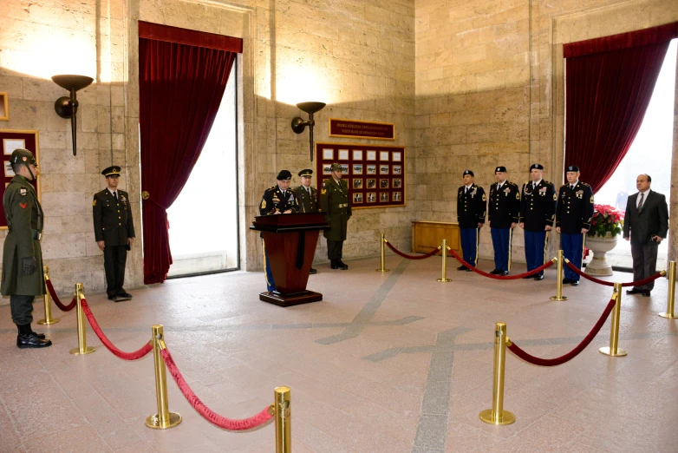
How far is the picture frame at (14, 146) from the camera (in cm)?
685.9
